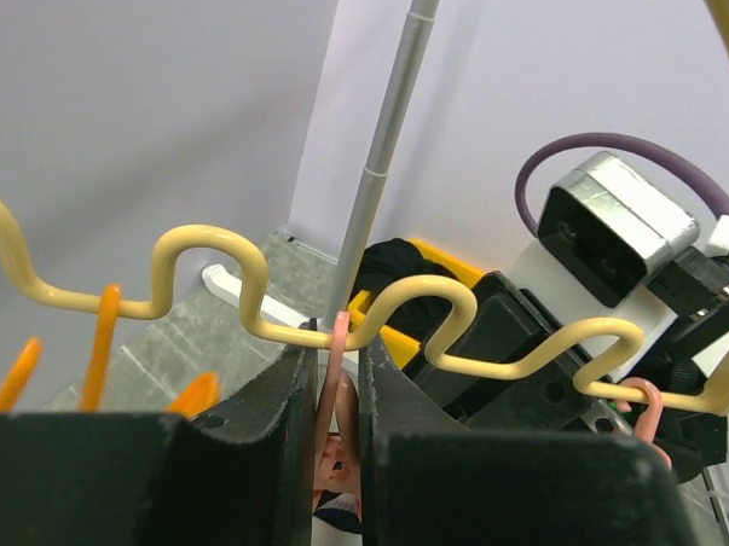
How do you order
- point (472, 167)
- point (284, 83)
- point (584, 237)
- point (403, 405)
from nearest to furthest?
point (403, 405), point (584, 237), point (284, 83), point (472, 167)

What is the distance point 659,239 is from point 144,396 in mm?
474

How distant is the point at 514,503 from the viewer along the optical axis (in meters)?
0.030

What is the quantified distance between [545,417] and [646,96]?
575mm

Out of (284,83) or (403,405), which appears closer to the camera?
(403,405)

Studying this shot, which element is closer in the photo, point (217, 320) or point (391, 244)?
point (217, 320)

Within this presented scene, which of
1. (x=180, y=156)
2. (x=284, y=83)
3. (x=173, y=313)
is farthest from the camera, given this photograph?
(x=284, y=83)

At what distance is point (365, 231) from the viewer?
48.9cm

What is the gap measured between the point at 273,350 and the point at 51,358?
0.758 feet

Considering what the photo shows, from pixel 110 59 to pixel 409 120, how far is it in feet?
1.395

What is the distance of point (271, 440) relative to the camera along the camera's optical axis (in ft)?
0.208

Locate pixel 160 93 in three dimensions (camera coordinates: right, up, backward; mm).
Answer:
(-185, 162, -427)

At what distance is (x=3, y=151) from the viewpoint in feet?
1.031

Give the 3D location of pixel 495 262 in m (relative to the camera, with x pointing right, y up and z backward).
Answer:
(0.206, 0.016, -0.749)

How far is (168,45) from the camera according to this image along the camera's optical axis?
41.3 centimetres

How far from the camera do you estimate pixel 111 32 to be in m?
0.355

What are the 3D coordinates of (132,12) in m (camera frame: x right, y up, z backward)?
(-0.180, 0.202, -0.365)

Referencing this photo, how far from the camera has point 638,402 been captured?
15.9 centimetres

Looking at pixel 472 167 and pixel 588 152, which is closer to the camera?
pixel 588 152

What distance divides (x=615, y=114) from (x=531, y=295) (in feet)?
1.752

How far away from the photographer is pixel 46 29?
0.309m

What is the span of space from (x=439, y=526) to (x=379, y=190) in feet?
1.446

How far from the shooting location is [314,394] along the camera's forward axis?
107mm
